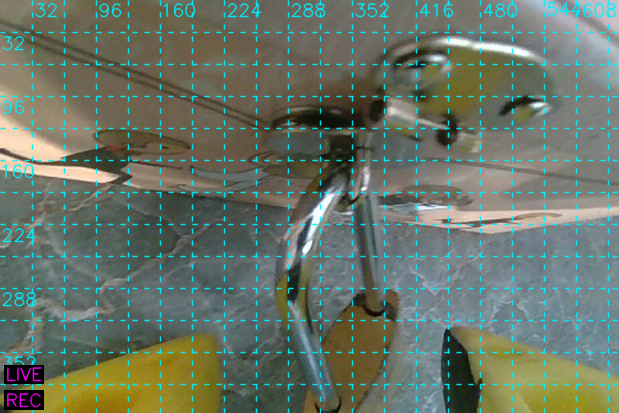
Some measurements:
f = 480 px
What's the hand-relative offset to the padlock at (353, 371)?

0.4 cm right, then 0.1 cm down, then 0.3 cm back

